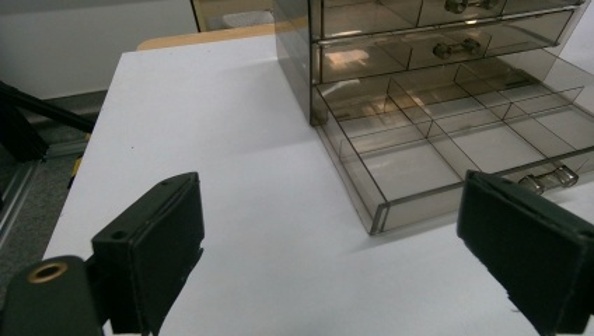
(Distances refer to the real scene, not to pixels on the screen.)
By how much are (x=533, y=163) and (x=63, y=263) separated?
0.225m

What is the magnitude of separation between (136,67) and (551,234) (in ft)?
1.252

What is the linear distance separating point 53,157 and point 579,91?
149.4cm

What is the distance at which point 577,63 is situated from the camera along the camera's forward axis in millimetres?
318

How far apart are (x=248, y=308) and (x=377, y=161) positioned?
0.134 metres

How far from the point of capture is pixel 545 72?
0.925 feet

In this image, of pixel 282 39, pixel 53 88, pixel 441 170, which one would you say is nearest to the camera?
pixel 441 170

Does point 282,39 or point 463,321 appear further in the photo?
point 282,39

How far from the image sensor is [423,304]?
153 mm

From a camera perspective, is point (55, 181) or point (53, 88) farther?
point (53, 88)

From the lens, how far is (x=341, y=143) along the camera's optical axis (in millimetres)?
209

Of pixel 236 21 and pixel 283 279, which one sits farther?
pixel 236 21

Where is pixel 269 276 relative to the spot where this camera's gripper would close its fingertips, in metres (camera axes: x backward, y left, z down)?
(-0.053, 0.025, 0.052)

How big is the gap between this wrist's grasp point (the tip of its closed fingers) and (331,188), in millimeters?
96

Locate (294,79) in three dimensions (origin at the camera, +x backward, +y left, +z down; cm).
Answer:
(-27.3, 0.2, -8.0)

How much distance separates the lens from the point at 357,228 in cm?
18.5

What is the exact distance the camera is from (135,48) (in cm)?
124.7

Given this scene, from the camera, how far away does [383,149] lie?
23.4cm

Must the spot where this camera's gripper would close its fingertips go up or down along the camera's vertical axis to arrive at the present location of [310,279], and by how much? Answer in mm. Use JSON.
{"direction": "down", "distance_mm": 53}

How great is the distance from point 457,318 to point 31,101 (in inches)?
50.77

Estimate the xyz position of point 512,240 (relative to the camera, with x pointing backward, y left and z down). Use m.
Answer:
(-0.072, -0.051, 0.017)

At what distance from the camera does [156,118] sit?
27.1 cm

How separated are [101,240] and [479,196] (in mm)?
91

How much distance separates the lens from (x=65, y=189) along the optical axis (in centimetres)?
105.2

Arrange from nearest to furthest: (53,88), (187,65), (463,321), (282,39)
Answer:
1. (463,321)
2. (282,39)
3. (187,65)
4. (53,88)

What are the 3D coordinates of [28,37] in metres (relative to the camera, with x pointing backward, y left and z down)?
(-1.148, 1.020, -0.499)

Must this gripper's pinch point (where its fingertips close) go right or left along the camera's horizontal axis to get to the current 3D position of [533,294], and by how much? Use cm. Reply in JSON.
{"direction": "right", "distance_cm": 4.3}
